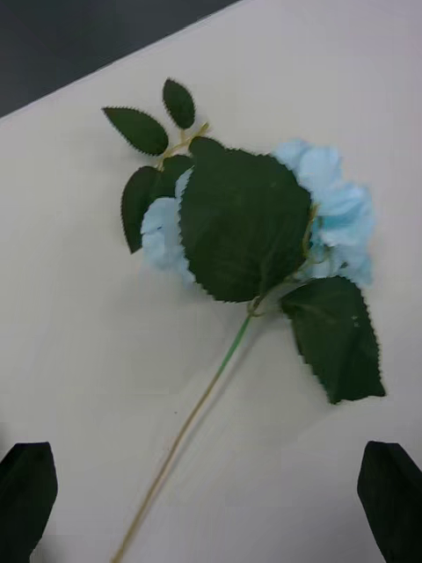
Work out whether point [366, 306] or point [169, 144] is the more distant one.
point [169, 144]

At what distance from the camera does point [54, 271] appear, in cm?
28.1

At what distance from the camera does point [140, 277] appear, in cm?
28.1

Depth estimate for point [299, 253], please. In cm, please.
21.4

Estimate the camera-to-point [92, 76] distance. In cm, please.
34.6

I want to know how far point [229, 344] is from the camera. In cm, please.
26.5

